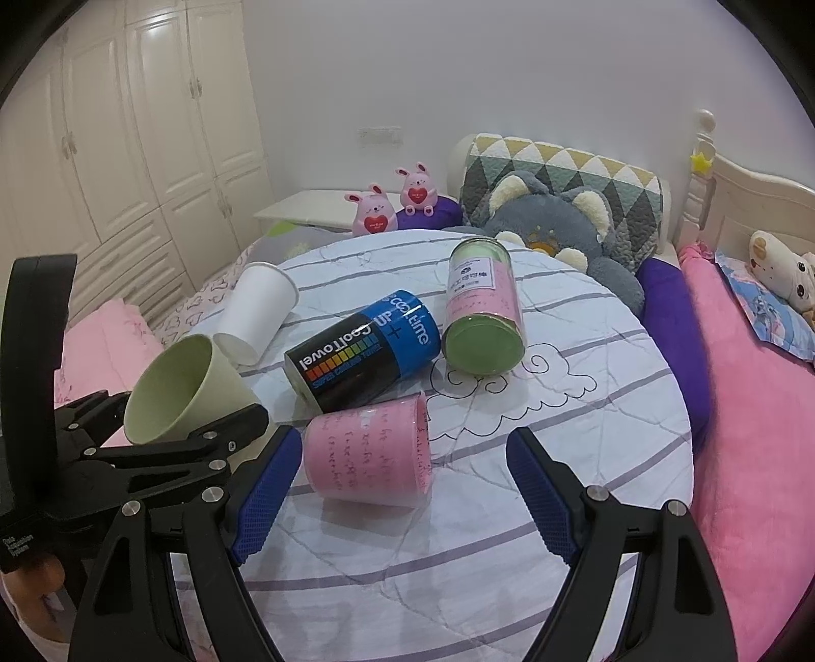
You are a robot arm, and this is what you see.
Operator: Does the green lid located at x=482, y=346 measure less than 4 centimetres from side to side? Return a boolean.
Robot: false
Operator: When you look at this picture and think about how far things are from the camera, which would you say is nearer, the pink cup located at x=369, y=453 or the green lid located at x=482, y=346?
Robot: the pink cup
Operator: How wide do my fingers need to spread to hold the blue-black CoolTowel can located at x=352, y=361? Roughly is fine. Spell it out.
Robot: six centimetres
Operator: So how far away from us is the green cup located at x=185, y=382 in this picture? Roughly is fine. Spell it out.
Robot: sixteen centimetres
